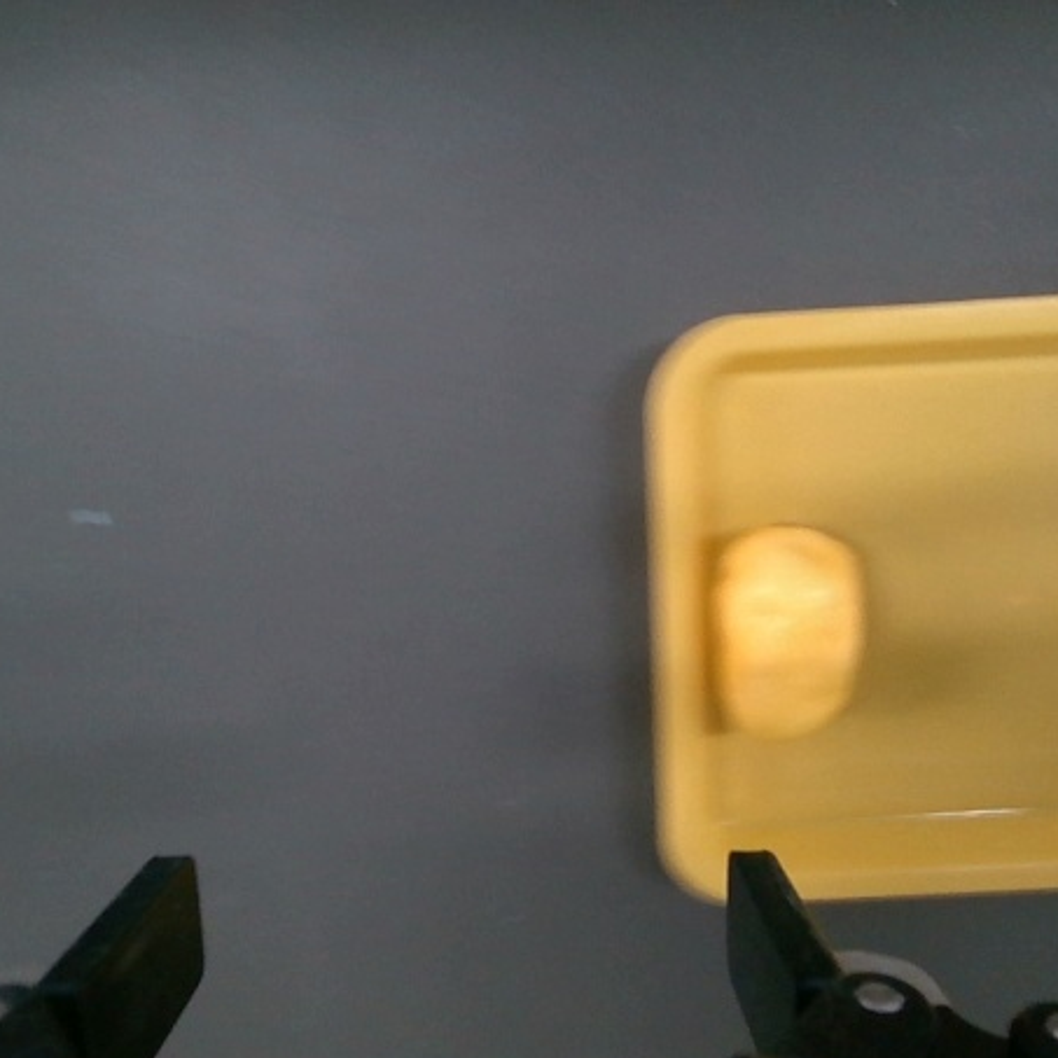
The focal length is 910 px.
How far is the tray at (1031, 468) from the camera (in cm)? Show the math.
Real span ≈ 26.2 cm
Opposite edges: (949, 305), (973, 893)
Apparent span = √((973 − 949)² + (893 − 305)²) = 588 px
Distance = focal length × real span / apparent span = 910 × 26.2 / 588 = 40.5 cm
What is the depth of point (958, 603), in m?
0.406
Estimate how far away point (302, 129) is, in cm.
37.1
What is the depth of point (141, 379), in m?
0.398
